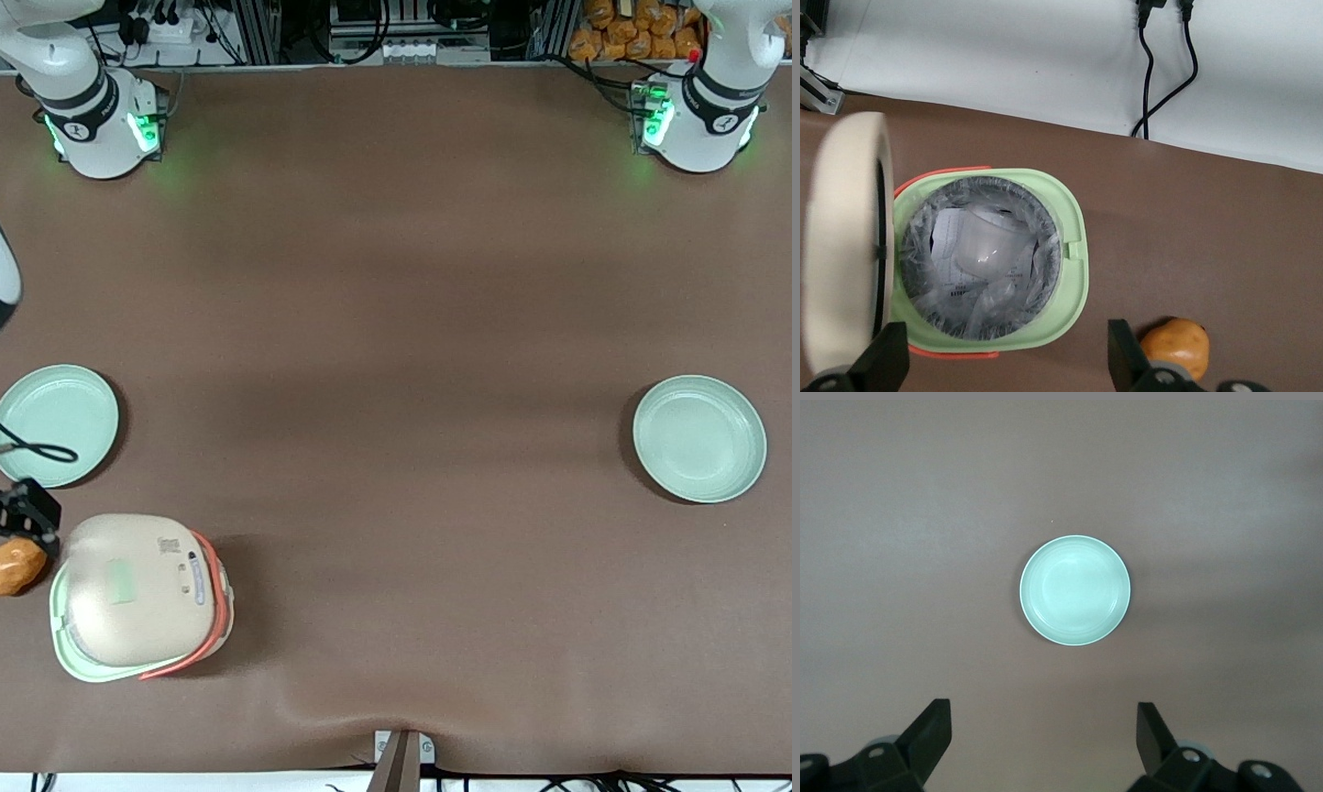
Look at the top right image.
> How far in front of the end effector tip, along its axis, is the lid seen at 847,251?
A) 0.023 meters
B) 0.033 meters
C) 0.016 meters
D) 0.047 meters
D)
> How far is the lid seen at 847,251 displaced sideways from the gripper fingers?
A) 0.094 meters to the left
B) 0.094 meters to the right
A)
